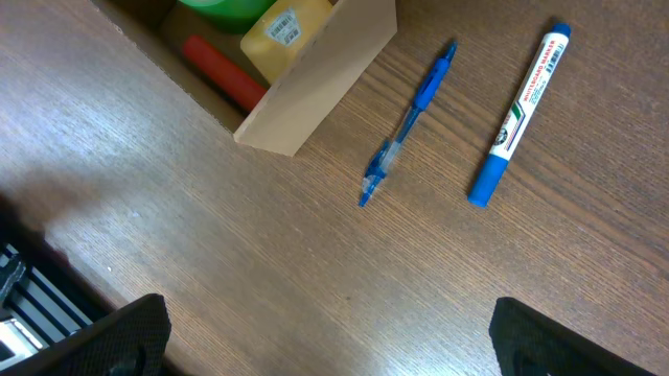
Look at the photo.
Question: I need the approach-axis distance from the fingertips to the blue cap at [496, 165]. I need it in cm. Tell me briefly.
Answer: Around 16 centimetres forward.

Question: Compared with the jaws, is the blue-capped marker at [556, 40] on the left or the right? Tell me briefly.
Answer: Hmm, right.

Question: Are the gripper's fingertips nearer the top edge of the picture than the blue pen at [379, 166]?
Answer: No.

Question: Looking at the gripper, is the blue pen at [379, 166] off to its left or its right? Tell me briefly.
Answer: Confirmed: right.

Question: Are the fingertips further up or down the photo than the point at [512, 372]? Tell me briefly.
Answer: The fingertips are further up in the photo.

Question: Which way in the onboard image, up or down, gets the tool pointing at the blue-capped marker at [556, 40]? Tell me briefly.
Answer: That's a move up.

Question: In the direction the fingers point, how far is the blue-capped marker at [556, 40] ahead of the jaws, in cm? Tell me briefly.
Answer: Looks like 19 centimetres.

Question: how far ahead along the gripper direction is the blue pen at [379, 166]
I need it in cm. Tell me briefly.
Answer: Close to 18 centimetres.

